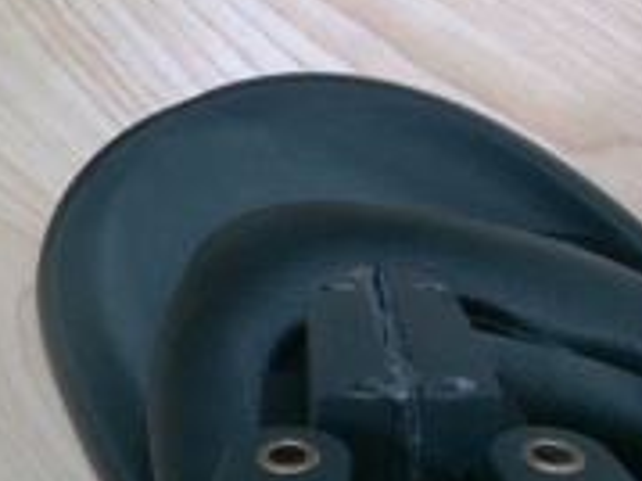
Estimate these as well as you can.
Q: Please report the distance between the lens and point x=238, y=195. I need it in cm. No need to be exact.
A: About 17 centimetres.
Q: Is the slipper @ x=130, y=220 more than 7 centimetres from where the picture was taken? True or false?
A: True.
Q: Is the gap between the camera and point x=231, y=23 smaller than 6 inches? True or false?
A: False.
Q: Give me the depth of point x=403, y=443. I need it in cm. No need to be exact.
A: I'd estimate 8 centimetres.
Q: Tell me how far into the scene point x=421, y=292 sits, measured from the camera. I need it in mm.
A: I'd estimate 97 millimetres.
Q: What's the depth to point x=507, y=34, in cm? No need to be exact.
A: About 20 centimetres.
